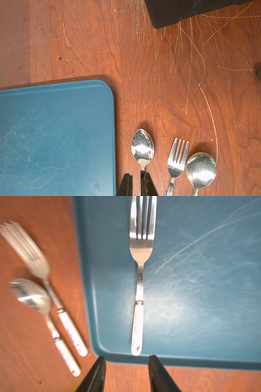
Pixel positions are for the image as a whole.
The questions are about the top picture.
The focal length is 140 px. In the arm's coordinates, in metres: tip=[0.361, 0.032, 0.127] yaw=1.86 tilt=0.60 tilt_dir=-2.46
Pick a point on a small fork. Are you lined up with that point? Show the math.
Small fork: pixel (176, 165)
Spot straight below the gripper: (159, 148)
Gap right in the image ≈ 0.024 m
Gap up in the image ≈ -0.021 m
Image right, in the arm's axes = (cos(yaw), sin(yaw)) = (cos(1.86), sin(1.86)) = (-0.285, 0.958)
Image up, in the arm's axes = (-sin(yaw), cos(yaw)) = (-0.958, -0.285)
Move = gap right × image right + gap up × image up = 0.024 × (-0.285, 0.958) + (-0.021) × (-0.958, -0.285) = (0.013, 0.029) m
Goal = tip + move = (0.361, 0.032) + (0.013, 0.029) = (0.374, 0.061) m
Distance to move = √(0.013² + 0.029²) = 0.032 m
Lined up (within 0.02 m)? 0.032 ≥ 0.02, so no
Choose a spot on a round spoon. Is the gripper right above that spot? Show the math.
Round spoon: pixel (201, 170)
Spot straight below the gripper: (159, 148)
Gap right in the image ≈ 0.055 m
Gap up in the image ≈ -0.019 m
Image right, in the arm's axes = (cos(yaw), sin(yaw)) = (cos(1.86), sin(1.86)) = (-0.285, 0.958)
Image up, in the arm's axes = (-sin(yaw), cos(yaw)) = (-0.958, -0.285)
Move = gap right × image right + gap up × image up = 0.055 × (-0.285, 0.958) + (-0.019) × (-0.958, -0.285) = (0.003, 0.058) m
Goal = tip + move = (0.361, 0.032) + (0.003, 0.058) = (0.364, 0.090) m
Distance to move = √(0.003² + 0.058²) = 0.058 m
Lined up (within 0.02 m)? 0.058 ≥ 0.02, so no
